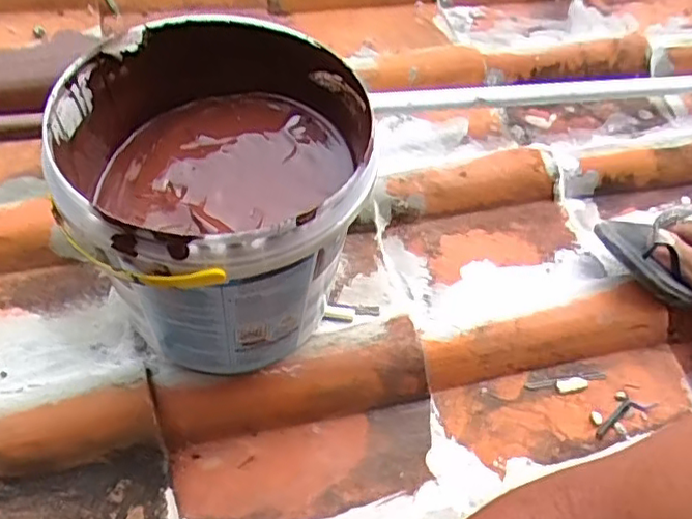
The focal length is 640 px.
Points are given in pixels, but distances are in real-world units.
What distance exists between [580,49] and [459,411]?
0.618 metres

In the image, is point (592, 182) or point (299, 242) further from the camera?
point (592, 182)

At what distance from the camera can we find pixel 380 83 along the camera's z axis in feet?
2.515

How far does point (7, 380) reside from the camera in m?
0.503

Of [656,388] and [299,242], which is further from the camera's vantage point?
[656,388]

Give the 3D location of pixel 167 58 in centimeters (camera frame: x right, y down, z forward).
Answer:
(-12.6, -14.2, 45.2)

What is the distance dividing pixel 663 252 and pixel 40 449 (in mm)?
564

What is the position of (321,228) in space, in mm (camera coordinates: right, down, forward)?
(-14, -18, 375)

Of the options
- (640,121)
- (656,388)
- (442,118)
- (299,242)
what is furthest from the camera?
(640,121)

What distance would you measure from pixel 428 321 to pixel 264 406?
0.601 feet

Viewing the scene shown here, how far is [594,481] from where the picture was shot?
0.248 metres

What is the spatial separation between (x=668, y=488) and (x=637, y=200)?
0.611m

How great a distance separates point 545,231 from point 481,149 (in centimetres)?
13.0

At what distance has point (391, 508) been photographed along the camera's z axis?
500 mm

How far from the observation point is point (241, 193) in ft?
1.489

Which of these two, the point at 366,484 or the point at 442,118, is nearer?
the point at 366,484

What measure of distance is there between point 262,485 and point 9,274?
0.923ft

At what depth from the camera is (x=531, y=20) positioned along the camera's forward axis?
91.9 cm

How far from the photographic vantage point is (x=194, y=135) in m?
0.478

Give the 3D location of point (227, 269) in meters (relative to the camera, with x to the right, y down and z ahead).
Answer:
(-0.067, 0.006, 0.361)

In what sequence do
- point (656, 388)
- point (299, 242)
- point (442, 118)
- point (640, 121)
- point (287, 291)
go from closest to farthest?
point (299, 242) < point (287, 291) < point (656, 388) < point (442, 118) < point (640, 121)

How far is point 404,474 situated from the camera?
1.681 feet

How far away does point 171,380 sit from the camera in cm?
50.4
